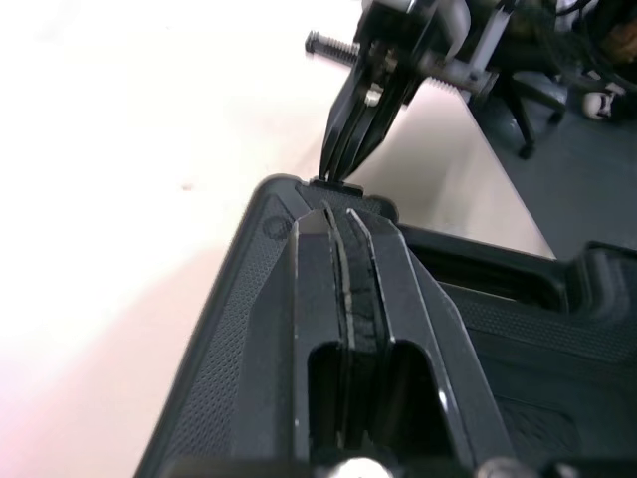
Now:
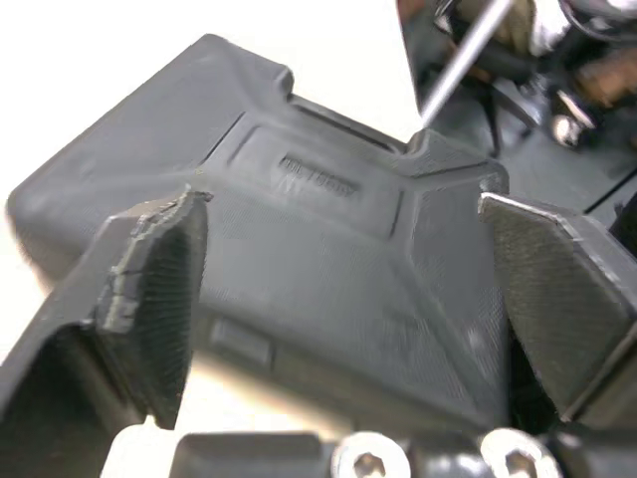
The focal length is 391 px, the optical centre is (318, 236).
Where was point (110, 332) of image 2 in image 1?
on the gripper
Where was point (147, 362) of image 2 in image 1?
on the gripper
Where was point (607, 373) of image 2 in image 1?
on the gripper
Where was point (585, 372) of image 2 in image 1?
on the gripper
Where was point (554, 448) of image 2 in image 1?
on the gripper
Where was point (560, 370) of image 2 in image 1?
on the gripper
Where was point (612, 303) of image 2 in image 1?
on the gripper
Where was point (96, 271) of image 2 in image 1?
on the gripper
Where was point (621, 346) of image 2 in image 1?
on the gripper
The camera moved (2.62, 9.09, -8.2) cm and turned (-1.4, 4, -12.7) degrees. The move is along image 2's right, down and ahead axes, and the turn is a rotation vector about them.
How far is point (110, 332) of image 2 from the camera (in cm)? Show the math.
Same point in image 1: it moves with the camera, so can't triangulate
Depth ≈ 5.6 cm
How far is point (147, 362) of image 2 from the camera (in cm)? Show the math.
Same point in image 1: it moves with the camera, so can't triangulate
Depth ≈ 6.3 cm
